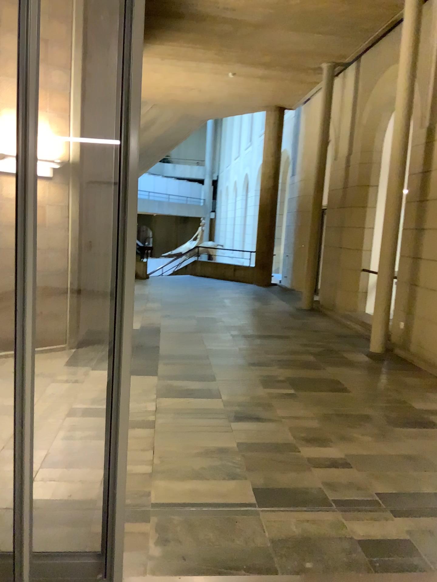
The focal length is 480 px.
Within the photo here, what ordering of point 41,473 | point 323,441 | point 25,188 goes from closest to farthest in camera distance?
1. point 25,188
2. point 41,473
3. point 323,441

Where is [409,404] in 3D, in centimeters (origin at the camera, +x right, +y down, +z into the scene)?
(180, 113, 454)

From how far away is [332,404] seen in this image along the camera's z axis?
4.41m

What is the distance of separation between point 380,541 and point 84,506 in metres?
1.55

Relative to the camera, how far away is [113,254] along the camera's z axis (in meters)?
1.76

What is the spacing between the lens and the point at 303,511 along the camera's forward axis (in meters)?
2.70

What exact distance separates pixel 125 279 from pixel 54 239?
0.29 meters

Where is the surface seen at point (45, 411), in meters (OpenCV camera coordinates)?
(-0.58, 0.43, 1.63)

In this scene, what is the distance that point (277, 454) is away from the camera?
3379 mm

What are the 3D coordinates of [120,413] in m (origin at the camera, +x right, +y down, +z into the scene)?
(-0.37, 0.49, 1.83)

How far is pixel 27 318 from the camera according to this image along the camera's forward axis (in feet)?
4.92

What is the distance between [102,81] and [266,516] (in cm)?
229

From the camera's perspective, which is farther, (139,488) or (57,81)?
(139,488)

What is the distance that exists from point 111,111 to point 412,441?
3307mm

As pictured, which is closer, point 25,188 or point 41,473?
point 25,188

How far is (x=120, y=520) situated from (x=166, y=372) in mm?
3100

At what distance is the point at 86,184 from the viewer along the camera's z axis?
185 centimetres

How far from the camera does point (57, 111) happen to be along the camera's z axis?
1.51 metres

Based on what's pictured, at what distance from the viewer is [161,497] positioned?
2.75m

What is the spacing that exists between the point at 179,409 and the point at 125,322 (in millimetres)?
2499

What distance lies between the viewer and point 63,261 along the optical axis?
5.37 feet

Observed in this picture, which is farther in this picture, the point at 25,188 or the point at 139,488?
the point at 139,488

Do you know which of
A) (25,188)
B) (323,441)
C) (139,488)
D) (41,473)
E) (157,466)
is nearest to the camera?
(25,188)
